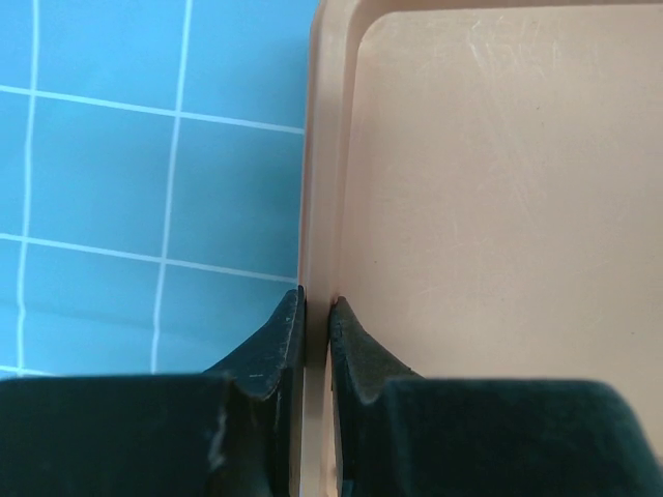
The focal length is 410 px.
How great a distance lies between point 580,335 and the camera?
17.3 centimetres

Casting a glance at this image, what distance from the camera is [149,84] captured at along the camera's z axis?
0.22m

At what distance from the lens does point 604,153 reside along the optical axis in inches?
6.49

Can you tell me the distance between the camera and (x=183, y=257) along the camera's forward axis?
0.23m

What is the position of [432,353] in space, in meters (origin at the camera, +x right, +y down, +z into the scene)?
(0.046, 0.043, 0.171)

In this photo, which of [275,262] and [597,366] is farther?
[275,262]

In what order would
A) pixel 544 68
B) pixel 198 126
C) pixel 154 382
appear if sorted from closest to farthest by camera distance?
1. pixel 154 382
2. pixel 544 68
3. pixel 198 126

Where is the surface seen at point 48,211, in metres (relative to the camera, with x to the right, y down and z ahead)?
(-0.158, -0.023, 0.231)

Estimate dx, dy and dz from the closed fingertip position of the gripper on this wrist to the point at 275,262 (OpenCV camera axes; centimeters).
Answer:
(-2.6, -1.2, 8.2)

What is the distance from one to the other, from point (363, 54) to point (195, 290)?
15.5cm

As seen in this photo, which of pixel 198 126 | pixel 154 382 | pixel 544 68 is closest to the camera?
pixel 154 382

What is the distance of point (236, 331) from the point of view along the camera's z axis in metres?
0.24

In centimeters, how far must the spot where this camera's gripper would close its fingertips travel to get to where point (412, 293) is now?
4.3

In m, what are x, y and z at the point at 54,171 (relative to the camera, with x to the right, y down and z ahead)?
(-0.153, -0.045, 0.228)

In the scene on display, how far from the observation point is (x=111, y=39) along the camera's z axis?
216mm

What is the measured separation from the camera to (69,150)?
0.23m

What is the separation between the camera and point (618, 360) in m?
0.17

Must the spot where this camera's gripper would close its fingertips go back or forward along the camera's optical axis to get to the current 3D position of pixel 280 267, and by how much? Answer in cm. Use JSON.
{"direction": "forward", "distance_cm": 8.2}

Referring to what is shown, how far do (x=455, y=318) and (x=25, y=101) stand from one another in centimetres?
25.3

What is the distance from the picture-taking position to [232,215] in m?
0.23

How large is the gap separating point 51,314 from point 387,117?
0.22 m

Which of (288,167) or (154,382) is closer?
(154,382)

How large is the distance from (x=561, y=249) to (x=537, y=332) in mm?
37

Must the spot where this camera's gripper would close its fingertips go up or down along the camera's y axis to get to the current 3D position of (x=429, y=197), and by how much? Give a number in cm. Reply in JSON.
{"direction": "up", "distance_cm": 4.1}

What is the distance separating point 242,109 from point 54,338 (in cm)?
17.6

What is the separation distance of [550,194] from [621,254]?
0.04 meters

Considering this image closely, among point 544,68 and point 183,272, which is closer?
point 544,68
